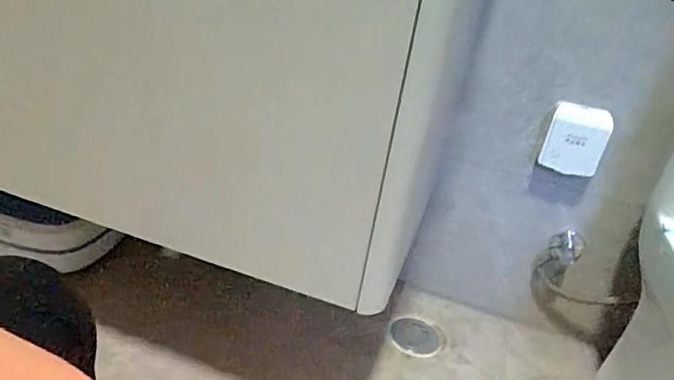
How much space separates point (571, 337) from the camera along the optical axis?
1.068 m

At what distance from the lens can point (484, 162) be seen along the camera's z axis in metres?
0.983

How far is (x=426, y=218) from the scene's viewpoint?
3.404 feet

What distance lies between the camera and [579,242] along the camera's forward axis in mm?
998

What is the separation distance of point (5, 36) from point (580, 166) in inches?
33.64

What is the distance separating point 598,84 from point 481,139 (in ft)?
0.680

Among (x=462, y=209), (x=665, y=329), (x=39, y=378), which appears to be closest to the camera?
(x=39, y=378)

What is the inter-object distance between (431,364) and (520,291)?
0.863 feet

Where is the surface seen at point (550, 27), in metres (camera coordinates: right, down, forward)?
(0.322, -0.245, 0.807)

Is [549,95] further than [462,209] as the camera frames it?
No

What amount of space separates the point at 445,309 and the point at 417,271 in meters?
0.093

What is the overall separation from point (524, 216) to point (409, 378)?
0.379 metres

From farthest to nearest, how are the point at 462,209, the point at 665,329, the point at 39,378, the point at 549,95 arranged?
the point at 462,209 > the point at 549,95 > the point at 665,329 > the point at 39,378

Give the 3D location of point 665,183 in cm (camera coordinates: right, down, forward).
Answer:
(52.1, -1.0, 84.9)

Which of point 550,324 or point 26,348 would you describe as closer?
point 26,348

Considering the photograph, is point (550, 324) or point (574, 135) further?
point (550, 324)

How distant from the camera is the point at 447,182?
3.267ft

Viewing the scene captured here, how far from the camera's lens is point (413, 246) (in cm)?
106.5

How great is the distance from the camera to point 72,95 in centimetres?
44.0

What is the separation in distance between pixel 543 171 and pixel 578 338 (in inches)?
14.22

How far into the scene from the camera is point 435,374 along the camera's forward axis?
0.938m

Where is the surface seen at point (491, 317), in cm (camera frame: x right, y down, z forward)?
(31.3, 25.8, 108.7)

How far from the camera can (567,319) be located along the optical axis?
1.060 meters
